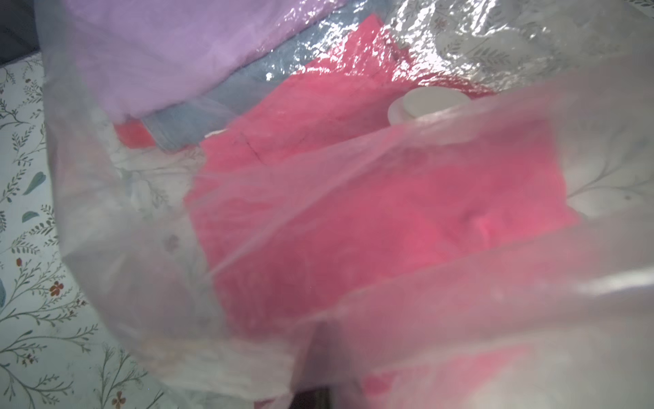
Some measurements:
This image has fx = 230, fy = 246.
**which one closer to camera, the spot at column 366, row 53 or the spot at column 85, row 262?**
the spot at column 366, row 53

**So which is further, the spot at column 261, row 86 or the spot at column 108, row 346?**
the spot at column 108, row 346

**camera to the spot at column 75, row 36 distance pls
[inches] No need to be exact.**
approx. 6 in

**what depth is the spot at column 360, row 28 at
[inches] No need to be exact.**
approx. 7 in

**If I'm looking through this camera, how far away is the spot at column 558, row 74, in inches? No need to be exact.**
approx. 7 in

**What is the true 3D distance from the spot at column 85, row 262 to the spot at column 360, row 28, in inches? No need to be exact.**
approx. 13 in

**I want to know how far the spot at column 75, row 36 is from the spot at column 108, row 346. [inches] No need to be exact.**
approx. 9 in

